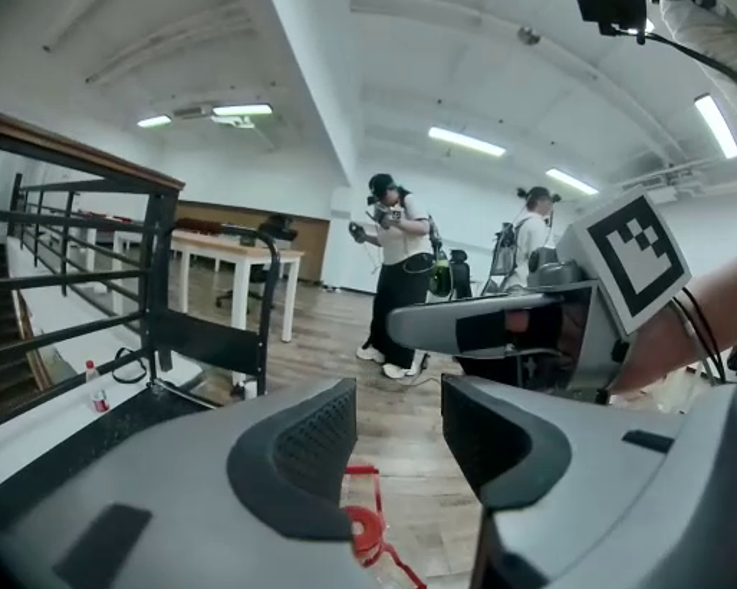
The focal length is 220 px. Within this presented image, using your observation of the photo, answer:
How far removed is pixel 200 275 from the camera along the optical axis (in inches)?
135.64

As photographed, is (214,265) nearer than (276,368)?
No

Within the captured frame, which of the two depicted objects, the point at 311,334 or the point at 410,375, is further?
the point at 311,334

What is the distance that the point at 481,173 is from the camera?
377.1 centimetres

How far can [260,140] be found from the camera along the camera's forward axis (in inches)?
158.17

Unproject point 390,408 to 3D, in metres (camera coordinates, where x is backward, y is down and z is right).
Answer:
(-1.176, 0.651, 0.109)

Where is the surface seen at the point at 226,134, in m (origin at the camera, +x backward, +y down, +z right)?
(-4.006, -3.669, -3.533)

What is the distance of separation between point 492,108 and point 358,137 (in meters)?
2.346

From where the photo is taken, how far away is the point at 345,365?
5.219 feet

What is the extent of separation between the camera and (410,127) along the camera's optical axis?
312.9 centimetres

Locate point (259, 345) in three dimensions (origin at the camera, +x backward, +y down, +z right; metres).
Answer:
(-0.619, 0.153, -0.321)

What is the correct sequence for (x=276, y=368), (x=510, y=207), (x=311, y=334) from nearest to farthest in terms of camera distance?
(x=276, y=368) < (x=311, y=334) < (x=510, y=207)

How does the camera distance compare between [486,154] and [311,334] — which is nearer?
[311,334]

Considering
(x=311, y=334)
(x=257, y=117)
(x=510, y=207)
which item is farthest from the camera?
(x=510, y=207)

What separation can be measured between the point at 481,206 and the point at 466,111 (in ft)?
6.455

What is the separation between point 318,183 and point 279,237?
269.3 cm

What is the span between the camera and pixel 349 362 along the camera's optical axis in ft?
5.398

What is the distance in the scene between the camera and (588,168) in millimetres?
2505

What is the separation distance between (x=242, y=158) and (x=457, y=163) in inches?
188.76

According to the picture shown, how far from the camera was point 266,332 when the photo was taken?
0.625m

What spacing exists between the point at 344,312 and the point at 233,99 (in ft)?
14.764

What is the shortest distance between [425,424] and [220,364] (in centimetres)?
100.2

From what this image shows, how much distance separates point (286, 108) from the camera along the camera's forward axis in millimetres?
3137
